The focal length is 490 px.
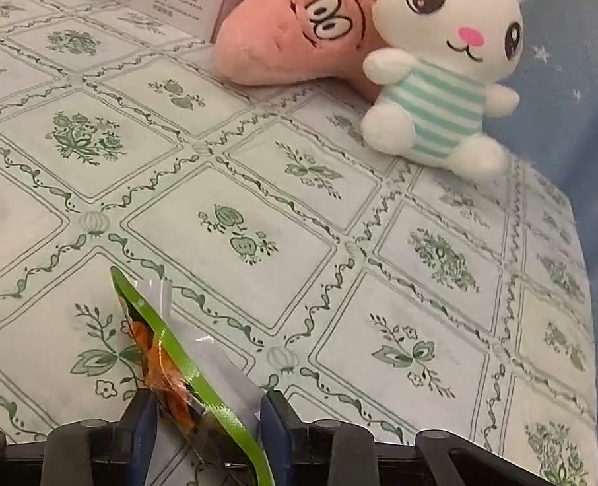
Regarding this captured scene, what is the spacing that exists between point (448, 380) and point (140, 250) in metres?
0.16

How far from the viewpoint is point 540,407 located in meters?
0.24

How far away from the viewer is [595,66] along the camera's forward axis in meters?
0.43

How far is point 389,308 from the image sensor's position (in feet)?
0.80

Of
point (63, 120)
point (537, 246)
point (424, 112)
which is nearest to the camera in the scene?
point (63, 120)

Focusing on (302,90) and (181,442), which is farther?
(302,90)

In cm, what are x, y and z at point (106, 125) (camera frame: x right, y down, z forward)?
(-10.7, -6.9, 26.1)

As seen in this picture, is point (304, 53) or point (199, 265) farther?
point (304, 53)

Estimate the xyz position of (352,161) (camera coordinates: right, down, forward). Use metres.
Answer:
(0.037, -0.055, 0.334)

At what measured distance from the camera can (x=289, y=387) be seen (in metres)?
0.19

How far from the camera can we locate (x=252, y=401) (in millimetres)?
145

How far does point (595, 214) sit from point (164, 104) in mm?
514

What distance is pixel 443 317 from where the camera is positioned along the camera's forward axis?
256 millimetres

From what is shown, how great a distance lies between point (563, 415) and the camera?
24.1 cm

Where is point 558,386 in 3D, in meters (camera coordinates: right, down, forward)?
(0.158, 0.079, 0.257)

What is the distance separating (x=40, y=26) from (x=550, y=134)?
1.669 ft

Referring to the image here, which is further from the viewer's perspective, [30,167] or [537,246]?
[537,246]

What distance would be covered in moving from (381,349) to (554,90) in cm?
40.6

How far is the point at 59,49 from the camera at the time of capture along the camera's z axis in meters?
0.31

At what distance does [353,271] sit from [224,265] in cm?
7.0

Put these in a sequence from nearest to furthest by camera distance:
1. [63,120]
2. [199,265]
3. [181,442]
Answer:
1. [181,442]
2. [199,265]
3. [63,120]

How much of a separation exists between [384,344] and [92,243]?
0.14m

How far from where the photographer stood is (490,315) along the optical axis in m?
0.28
